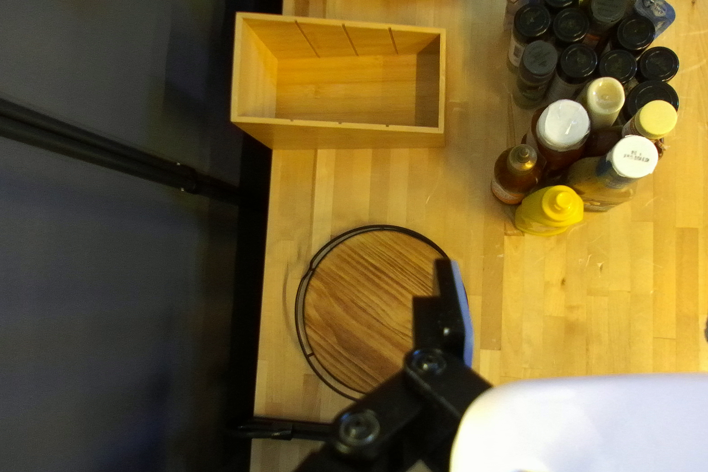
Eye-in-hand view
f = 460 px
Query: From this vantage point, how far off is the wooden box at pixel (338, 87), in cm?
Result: That's 70 centimeters.
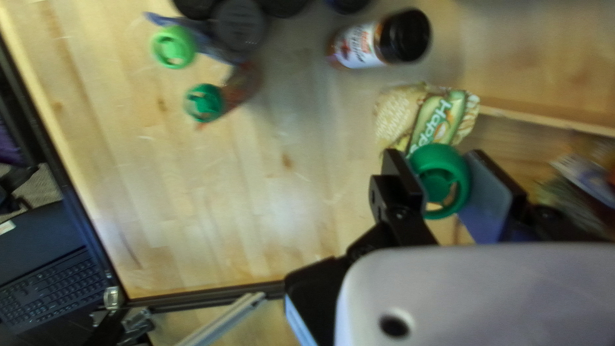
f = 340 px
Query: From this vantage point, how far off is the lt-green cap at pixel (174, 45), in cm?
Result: That's 25 centimeters.
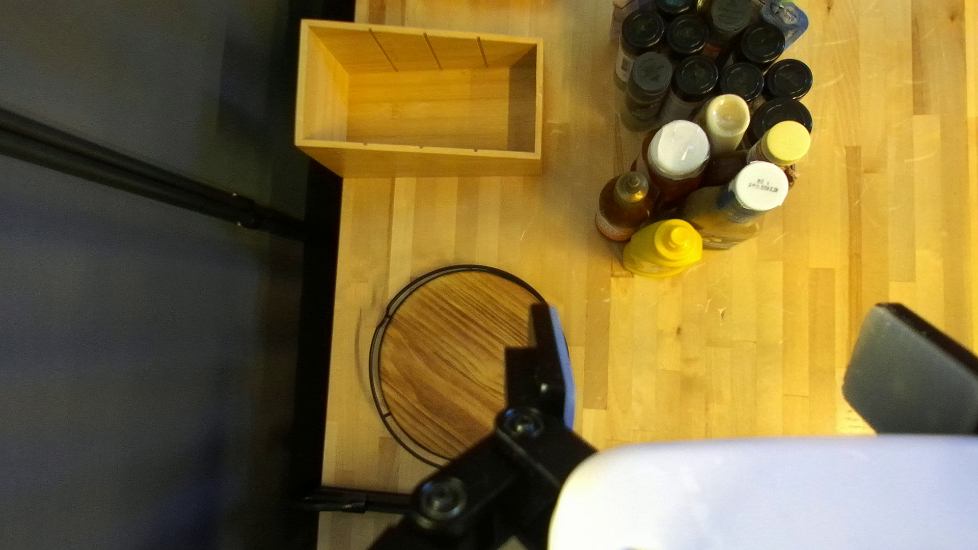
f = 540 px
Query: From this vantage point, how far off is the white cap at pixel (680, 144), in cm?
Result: That's 51 centimeters.
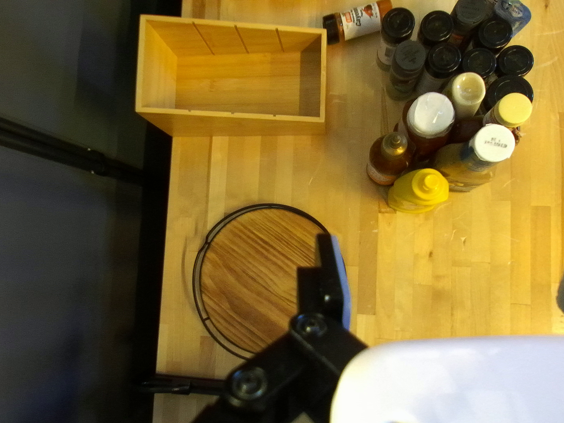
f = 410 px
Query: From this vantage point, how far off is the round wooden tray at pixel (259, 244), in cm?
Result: That's 65 centimeters.
